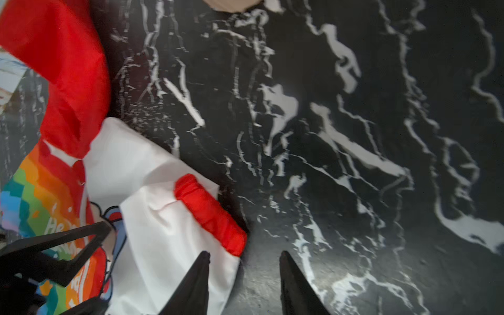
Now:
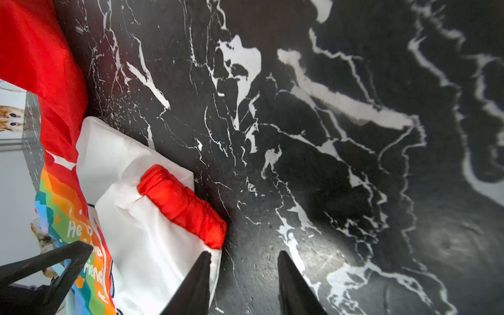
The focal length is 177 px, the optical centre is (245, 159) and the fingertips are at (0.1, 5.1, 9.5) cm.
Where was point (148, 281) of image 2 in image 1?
[169, 281]
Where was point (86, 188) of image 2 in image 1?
[93, 185]
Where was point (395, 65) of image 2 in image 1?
[396, 133]
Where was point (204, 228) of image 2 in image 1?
[228, 236]
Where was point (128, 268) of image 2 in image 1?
[147, 267]
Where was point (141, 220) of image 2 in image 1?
[171, 222]
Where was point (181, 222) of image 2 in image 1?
[209, 228]
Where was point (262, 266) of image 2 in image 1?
[274, 274]
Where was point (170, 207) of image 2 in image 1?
[202, 214]
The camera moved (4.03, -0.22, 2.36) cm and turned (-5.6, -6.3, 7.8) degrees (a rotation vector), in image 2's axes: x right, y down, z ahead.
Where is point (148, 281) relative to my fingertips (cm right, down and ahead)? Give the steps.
In image 1: (169, 281)
Lens distortion: small
Corrected for the turn = (169, 281) rotated by (5.6, 6.3, -7.8) degrees = (209, 260)
Disparity in x = 209 − 148 = 61 px
Pixels from centre = 209 − 245 = -36 px
Depth = (focal length × move right − pixels from centre × move ahead) / disparity = (177 × 4.03 − (-36) × 2.36) / 61 = (713.31 − (-84.96)) / 61 = 798.27 / 61 = 13.1 cm
Right of the camera ≈ -7.2 cm
Down from the camera ≈ 8.4 cm
Offset = (right, down, depth) − fingertips = (-7.2, 8.4, 13.1) − (0.1, 5.1, 9.5) = (-7.3, 3.3, 3.6) cm
Between the fingers? no
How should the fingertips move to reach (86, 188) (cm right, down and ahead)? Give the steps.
In image 1: (93, 185)
Lens distortion: small
Corrected for the turn = (93, 185) rotated by (5.6, 6.3, -7.8) degrees = (129, 183)
Disparity in x = 129 − 86 = 43 px
Pixels from centre = 129 − 245 = -116 px
Depth = (focal length × move right − pixels from centre × move ahead) / disparity = (177 × 4.03 − (-116) × 2.36) / 43 = (713.31 − (-273.76)) / 43 = 987.07 / 43 = 23.0 cm
Right of the camera ≈ -20.7 cm
Down from the camera ≈ 3.6 cm
Offset = (right, down, depth) − fingertips = (-20.7, 3.6, 23.0) − (0.1, 5.1, 9.5) = (-20.8, -1.5, 13.5) cm
Between the fingers? no
